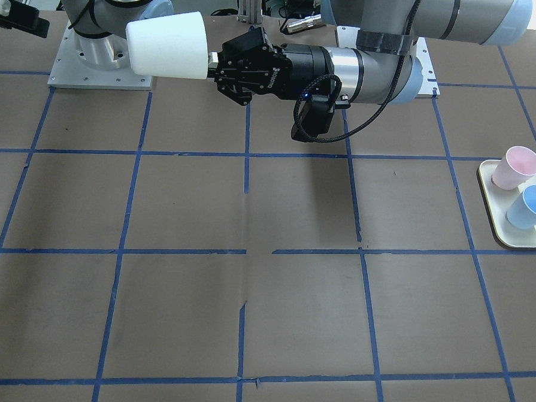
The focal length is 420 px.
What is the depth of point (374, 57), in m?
0.578
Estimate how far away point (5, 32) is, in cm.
111.8
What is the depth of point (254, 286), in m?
0.820
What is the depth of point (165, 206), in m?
0.899
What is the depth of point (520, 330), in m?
0.799
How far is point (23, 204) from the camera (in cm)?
87.6
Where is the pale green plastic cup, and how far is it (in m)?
(172, 45), 0.467 m
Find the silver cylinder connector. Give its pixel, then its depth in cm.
(311, 21), 118.0 cm
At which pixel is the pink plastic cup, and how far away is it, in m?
(518, 163), 0.938 m
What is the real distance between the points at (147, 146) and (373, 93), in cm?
57.9
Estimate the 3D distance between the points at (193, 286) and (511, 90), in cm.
95.6
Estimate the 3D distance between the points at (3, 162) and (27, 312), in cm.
35.9
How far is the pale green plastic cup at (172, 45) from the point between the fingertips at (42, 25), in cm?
15.4
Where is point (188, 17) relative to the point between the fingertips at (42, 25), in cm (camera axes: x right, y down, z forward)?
16.8, -0.8, -0.3
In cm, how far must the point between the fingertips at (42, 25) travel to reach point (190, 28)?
17.0
